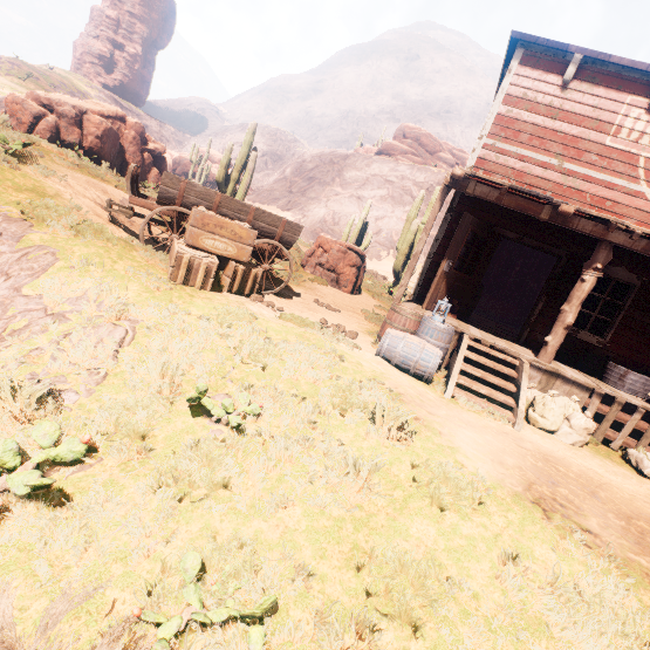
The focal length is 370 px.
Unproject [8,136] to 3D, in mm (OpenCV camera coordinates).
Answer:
(-6586, -3933, 8187)

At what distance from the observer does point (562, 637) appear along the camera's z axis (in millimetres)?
2650

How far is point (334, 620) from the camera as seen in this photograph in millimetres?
2337

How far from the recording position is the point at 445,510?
11.0 feet

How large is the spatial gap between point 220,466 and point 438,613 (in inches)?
79.9

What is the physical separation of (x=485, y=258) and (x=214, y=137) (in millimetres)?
70957

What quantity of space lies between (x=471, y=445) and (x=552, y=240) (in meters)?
6.19

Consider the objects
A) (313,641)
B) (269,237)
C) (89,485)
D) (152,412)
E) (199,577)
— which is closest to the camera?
(313,641)

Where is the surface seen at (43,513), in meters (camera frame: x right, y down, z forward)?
(-1.94, 1.31, 2.66)

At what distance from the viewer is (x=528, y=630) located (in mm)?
2622

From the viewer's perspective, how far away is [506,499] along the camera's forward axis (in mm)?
3795

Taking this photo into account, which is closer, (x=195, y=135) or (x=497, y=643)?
(x=497, y=643)

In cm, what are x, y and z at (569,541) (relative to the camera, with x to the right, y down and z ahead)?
(231, 204, 340)

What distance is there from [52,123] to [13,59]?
36.3m

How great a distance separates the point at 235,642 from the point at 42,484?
1652 mm

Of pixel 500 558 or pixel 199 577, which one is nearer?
pixel 199 577

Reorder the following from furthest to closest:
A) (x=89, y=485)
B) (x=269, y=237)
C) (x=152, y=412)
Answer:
(x=269, y=237)
(x=152, y=412)
(x=89, y=485)

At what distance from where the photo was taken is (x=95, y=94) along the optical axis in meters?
49.2

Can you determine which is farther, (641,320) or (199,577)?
(641,320)

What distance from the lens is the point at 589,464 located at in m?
5.59

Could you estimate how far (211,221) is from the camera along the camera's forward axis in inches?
248

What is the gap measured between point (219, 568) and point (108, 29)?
7379 cm

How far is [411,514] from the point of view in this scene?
3.29 m
